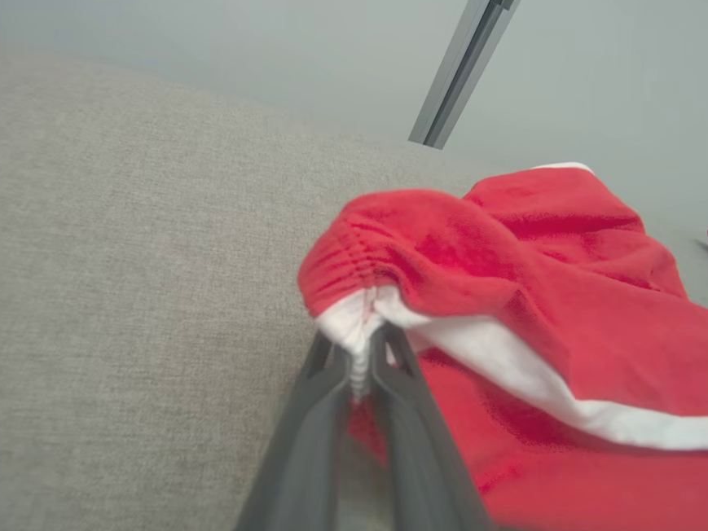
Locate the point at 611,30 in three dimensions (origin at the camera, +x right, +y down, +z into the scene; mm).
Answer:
(379, -347, 583)

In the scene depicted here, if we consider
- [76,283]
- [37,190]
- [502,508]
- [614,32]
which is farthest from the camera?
[614,32]

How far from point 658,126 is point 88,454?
2.954ft

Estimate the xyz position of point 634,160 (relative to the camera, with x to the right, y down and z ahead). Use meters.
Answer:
(0.528, -0.198, 0.739)

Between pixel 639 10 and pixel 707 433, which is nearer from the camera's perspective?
pixel 707 433

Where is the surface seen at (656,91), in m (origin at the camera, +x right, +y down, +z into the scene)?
(0.501, -0.289, 0.649)

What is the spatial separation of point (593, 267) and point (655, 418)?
0.252 feet

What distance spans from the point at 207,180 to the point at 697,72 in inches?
31.76

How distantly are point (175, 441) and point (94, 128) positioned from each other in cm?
18.7

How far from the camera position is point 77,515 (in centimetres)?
9.9

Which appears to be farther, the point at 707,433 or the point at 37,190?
the point at 37,190

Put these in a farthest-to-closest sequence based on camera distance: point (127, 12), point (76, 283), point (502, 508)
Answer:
point (127, 12), point (76, 283), point (502, 508)

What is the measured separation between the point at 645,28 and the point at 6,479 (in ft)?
2.694

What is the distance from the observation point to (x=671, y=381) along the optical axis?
0.510 feet

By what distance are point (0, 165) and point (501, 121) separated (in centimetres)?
66.6

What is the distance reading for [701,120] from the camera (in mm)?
689

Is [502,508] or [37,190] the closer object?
[502,508]

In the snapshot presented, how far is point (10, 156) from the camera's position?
185 millimetres

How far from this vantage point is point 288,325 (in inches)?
6.31

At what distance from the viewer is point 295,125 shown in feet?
1.019

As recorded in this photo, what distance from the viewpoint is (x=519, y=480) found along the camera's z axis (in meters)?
0.123

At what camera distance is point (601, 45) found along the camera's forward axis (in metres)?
0.595

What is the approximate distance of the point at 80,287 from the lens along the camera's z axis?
0.478ft
